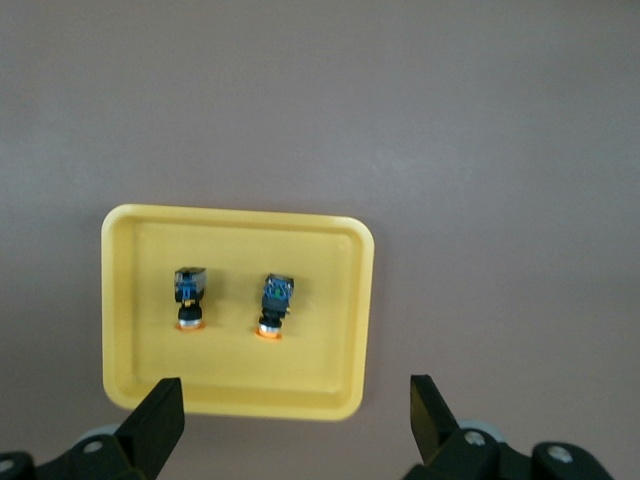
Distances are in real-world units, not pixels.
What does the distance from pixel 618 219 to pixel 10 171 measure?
77.9 cm

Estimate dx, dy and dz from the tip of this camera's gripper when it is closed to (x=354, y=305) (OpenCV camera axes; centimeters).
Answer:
(5.2, 2.2, 33.1)

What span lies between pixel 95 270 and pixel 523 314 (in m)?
0.566

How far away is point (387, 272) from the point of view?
19.78 inches

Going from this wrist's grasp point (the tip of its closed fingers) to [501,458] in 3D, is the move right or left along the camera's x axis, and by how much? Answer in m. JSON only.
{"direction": "right", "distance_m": 0.057}

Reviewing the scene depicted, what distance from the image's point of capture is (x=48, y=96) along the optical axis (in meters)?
0.475

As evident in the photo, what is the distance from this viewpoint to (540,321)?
51.0 cm

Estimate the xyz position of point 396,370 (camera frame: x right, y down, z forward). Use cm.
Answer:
(9.9, 17.3, 51.9)

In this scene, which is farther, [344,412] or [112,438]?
[344,412]

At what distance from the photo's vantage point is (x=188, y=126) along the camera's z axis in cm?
48.0

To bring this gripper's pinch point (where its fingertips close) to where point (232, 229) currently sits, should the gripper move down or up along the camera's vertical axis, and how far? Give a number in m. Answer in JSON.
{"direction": "up", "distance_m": 0.075}

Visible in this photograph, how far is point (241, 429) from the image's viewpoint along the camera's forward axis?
529mm

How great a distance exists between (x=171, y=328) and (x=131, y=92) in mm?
305

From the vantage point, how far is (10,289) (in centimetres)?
50.5

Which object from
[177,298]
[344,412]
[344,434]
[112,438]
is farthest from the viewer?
[344,434]

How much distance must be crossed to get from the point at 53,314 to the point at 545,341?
657mm

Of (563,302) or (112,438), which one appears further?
(563,302)

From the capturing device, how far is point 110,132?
0.481 metres

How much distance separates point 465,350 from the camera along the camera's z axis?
51.5 cm

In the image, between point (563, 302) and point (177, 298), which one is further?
point (563, 302)

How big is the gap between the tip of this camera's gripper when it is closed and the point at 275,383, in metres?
0.386

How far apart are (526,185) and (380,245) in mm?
200

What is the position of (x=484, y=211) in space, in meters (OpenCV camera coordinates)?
(0.207, -0.038, 0.493)

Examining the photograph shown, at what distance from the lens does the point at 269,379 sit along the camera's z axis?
522mm

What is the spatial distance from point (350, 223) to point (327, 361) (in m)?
0.191

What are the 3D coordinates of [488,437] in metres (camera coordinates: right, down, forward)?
(0.045, 0.053, 0.103)

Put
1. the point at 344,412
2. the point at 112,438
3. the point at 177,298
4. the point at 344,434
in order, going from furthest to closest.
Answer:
1. the point at 344,434
2. the point at 344,412
3. the point at 177,298
4. the point at 112,438
